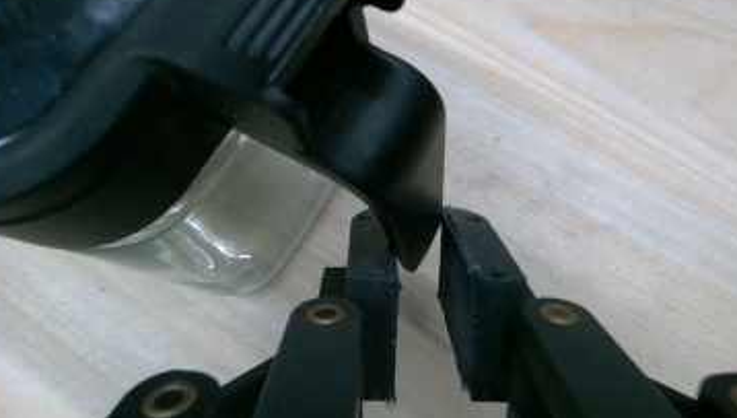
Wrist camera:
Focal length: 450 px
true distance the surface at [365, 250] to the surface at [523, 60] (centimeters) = 9.8
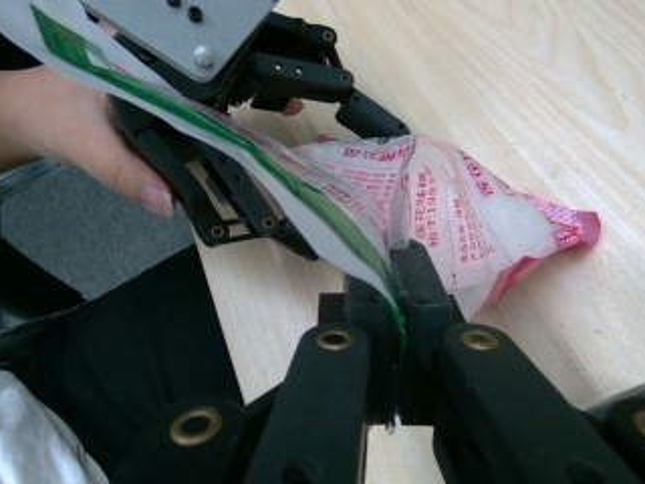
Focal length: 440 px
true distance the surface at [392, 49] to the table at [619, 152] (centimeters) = 14.9
